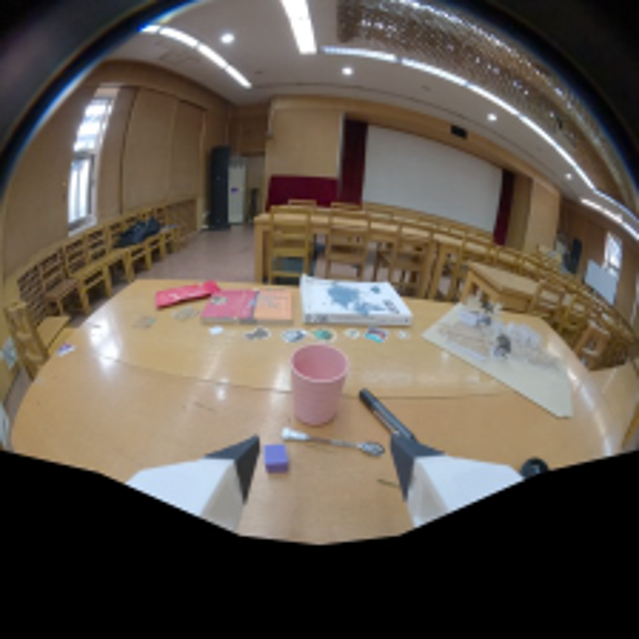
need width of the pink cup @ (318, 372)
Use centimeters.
6.7 cm

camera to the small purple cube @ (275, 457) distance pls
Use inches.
10.7 in

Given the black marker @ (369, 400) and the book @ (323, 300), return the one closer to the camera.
The black marker

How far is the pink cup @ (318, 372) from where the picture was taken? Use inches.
15.1 in

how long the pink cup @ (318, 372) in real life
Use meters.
0.115 m

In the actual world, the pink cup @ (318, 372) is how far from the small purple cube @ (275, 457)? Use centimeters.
15.2 cm

